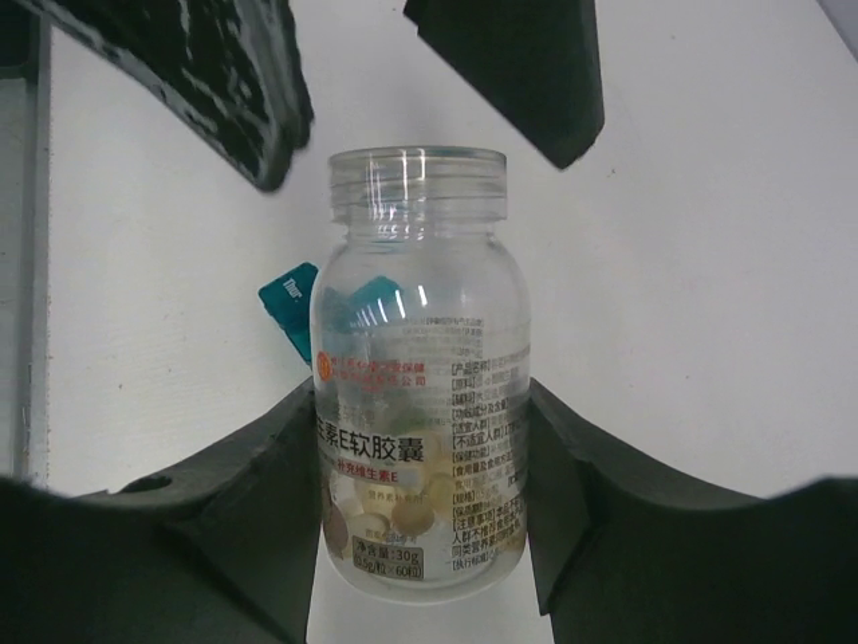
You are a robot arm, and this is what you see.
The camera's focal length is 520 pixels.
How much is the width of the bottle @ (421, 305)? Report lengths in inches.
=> 1.9 inches
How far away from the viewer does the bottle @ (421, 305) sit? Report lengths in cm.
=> 10.0 centimetres
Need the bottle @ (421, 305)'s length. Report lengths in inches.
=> 3.6 inches
